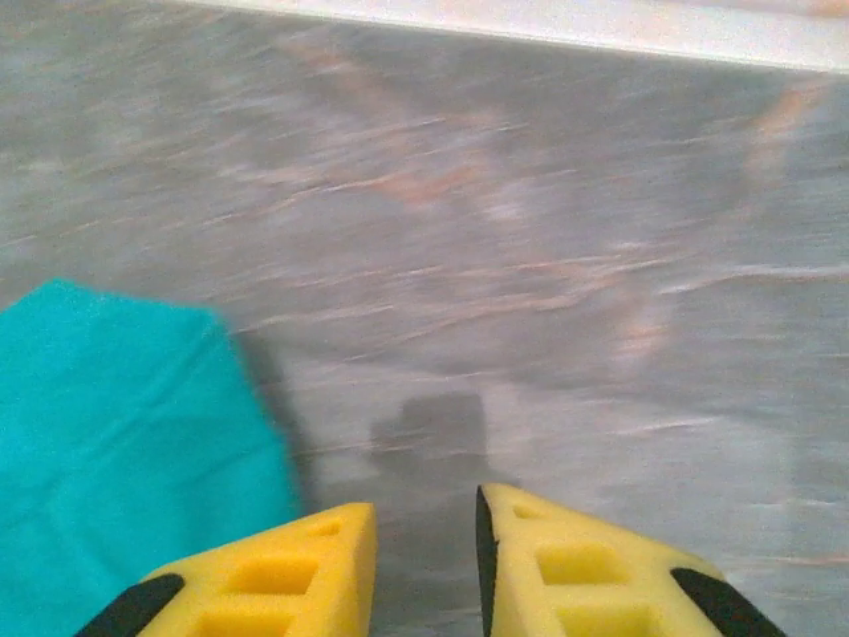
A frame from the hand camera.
how far r the fingers from the soft teal cloth t-shirt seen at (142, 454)
Answer:
about 7.8 centimeters
